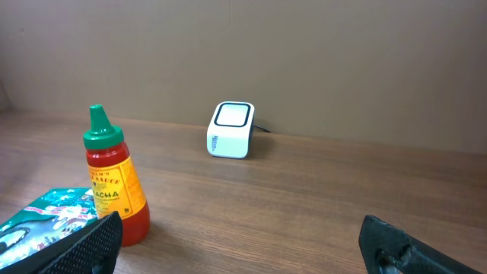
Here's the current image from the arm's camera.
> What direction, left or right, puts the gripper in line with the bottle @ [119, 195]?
left
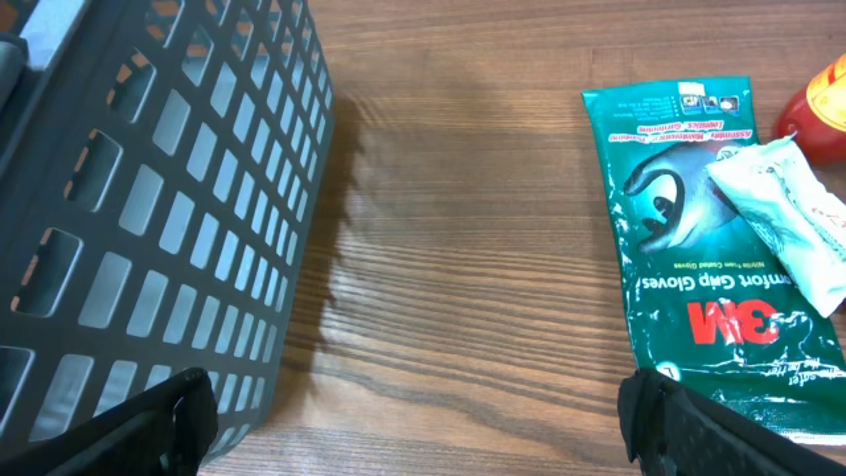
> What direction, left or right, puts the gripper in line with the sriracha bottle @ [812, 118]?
right
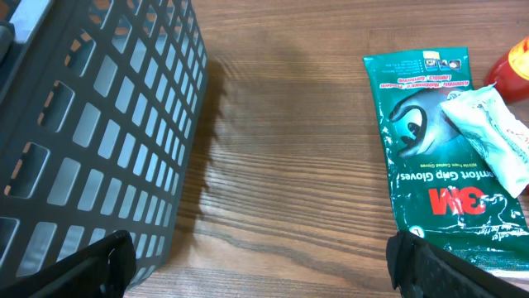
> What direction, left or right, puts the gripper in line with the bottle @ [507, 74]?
right
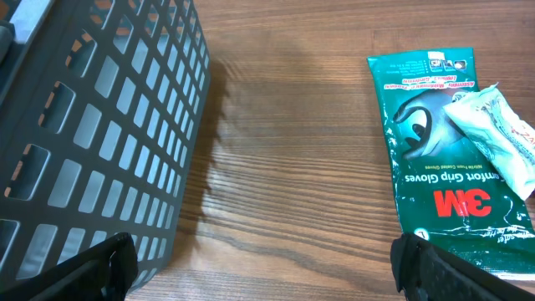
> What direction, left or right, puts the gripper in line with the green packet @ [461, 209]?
right
